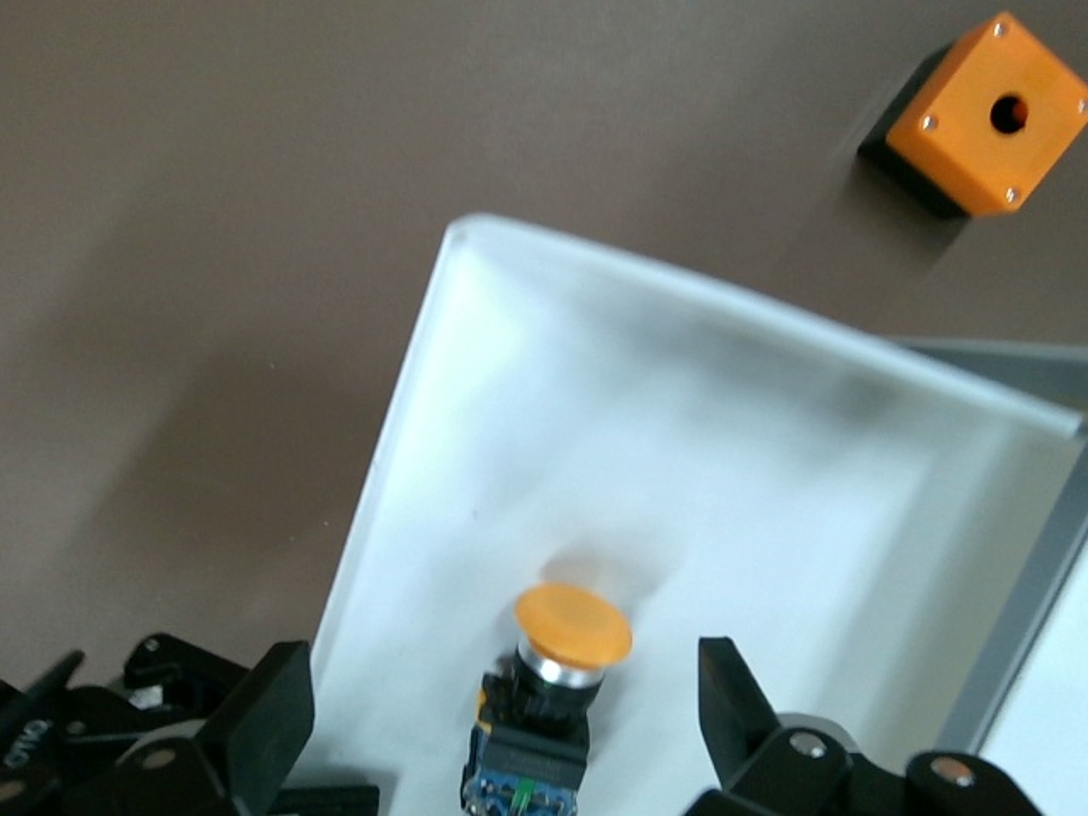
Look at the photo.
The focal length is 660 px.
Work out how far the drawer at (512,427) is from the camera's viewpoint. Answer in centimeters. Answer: approx. 21.4cm
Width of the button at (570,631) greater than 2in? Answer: no
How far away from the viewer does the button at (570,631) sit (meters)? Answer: approx. 0.195m
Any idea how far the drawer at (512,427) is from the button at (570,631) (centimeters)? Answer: approx. 6.6cm
